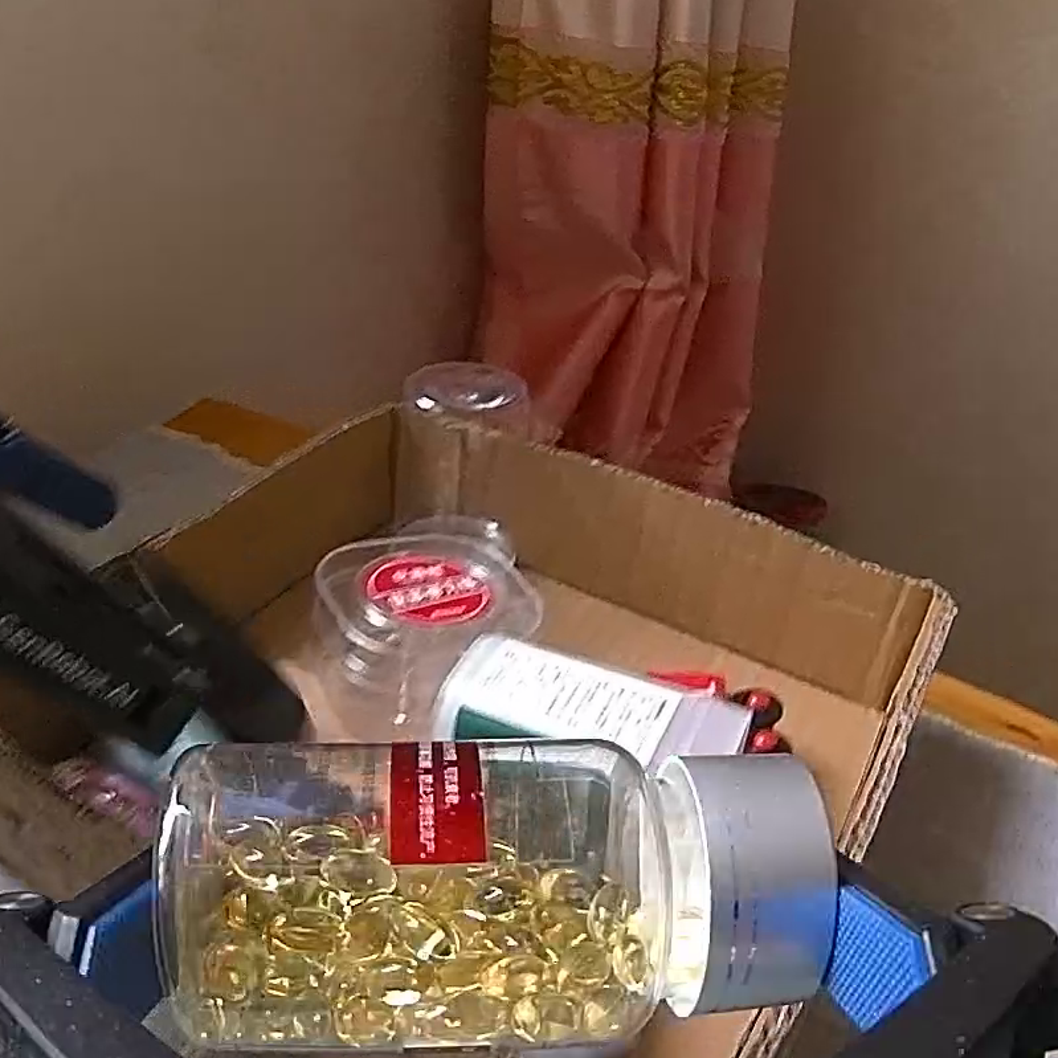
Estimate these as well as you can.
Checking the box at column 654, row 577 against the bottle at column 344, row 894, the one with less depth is the bottle.
